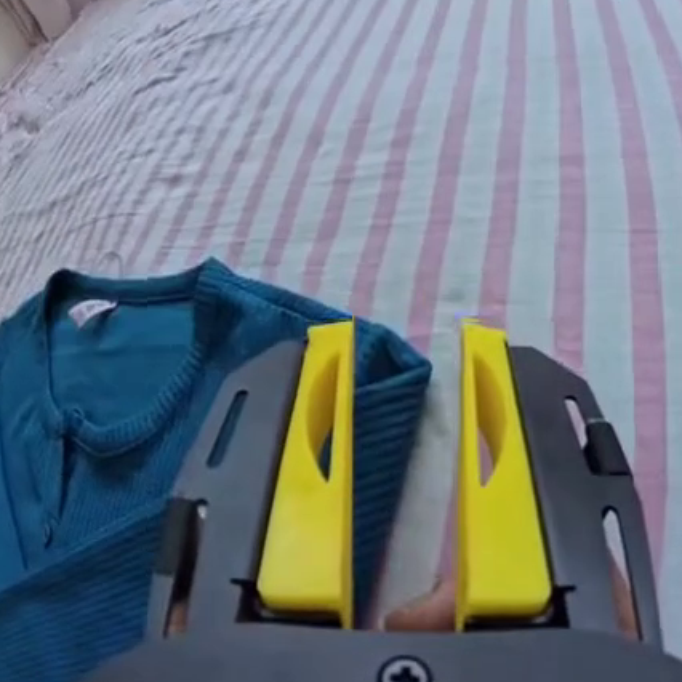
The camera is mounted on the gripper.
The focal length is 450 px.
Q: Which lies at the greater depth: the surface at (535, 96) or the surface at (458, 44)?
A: Looks like the surface at (458, 44).
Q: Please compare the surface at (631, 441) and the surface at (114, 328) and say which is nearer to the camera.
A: The surface at (631, 441) is in front.
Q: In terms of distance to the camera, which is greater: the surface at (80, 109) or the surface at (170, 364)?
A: My answer is the surface at (80, 109).
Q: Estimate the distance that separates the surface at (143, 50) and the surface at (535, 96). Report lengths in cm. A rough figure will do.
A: I'd say 100 cm.
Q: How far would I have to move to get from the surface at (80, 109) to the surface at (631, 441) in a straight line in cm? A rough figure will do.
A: Around 125 cm, point to point.
